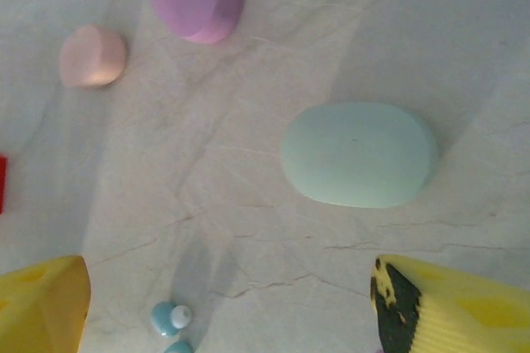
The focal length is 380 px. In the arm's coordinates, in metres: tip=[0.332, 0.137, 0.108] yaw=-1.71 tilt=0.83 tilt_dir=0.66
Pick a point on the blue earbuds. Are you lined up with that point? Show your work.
Blue earbuds: pixel (172, 326)
Where the gripper would land, going straight down: (365, 223)
Gap right in the picture ~ -0.114 m
Gap up in the picture ~ -0.070 m
Picture right, in the arm's axes = (cos(yaw), sin(yaw)) = (cos(-1.71), sin(-1.71)) = (-0.139, -0.990)
Picture up, in the arm's axes = (-sin(yaw), cos(yaw)) = (0.990, -0.139)
Move = gap right * picture right + gap up * picture up = -0.114 * (-0.139, -0.990) + (-0.070) * (0.990, -0.139) = (-0.053, 0.123) m
Goal = tip + move = (0.332, 0.137) + (-0.053, 0.123) = (0.279, 0.260) m
Distance to move = sqrt((-0.053)**2 + 0.123**2) = 0.134 m
Lined up (within 0.02 m)? 0.134 >= 0.02, so no
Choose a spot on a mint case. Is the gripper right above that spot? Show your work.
Mint case: pixel (358, 154)
Where the gripper would land, going straight down: (365, 223)
Gap right in the picture ~ 0.008 m
Gap up in the picture ~ 0.030 m
Picture right, in the arm's axes = (cos(yaw), sin(yaw)) = (cos(-1.71), sin(-1.71)) = (-0.139, -0.990)
Picture up, in the arm's axes = (-sin(yaw), cos(yaw)) = (0.990, -0.139)
Move = gap right * picture right + gap up * picture up = 0.008 * (-0.139, -0.990) + 0.030 * (0.990, -0.139) = (0.029, -0.012) m
Goal = tip + move = (0.332, 0.137) + (0.029, -0.012) = (0.361, 0.125) m
Distance to move = sqrt(0.029**2 + (-0.012)**2) = 0.031 m
Lined up (within 0.02 m)? 0.031 >= 0.02, so no
